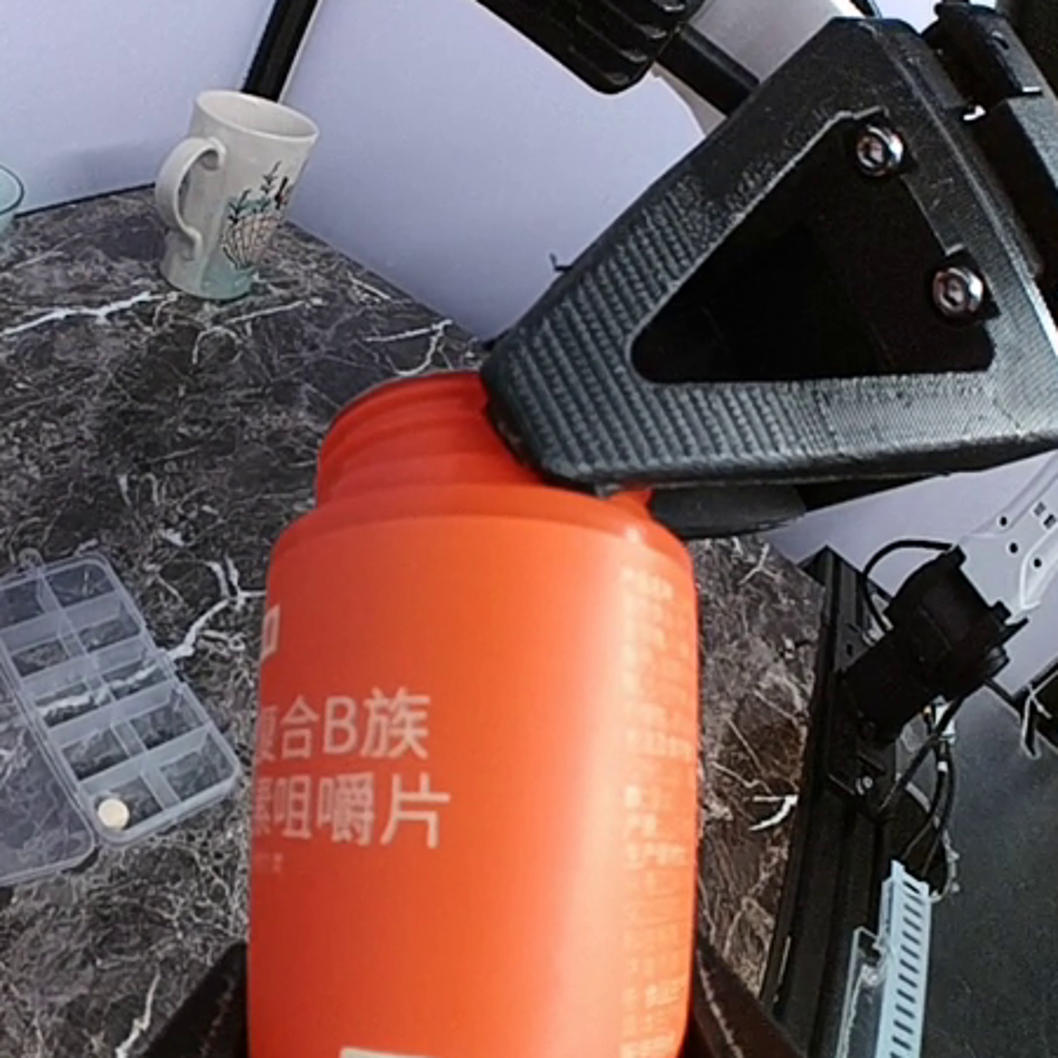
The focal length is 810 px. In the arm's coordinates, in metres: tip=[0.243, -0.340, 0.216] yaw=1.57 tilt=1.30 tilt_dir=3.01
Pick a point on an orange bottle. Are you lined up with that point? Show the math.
Orange bottle: pixel (476, 781)
Spot straight below the gripper: (467, 978)
Offset right in the image ≈ -0.016 m
Offset up in the image ≈ 0.004 m
Image right, in the arm's axes = (cos(yaw), sin(yaw)) = (cos(1.57), sin(1.57)) = (0.001, 1.000)
Image up, in the arm's axes = (-sin(yaw), cos(yaw)) = (-1.000, 0.001)
Move = offset right × image right + offset up × image up = -0.016 × (0.001, 1.000) + 0.004 × (-1.000, 0.001) = (-0.004, -0.016) m
Target = tip + move = (0.243, -0.340) + (-0.004, -0.016) = (0.239, -0.356) m
Distance to move = √((-0.004)² + (-0.016)²) = 0.016 m
Lined up (within 0.02 m)? 0.016 < 0.02, so yes
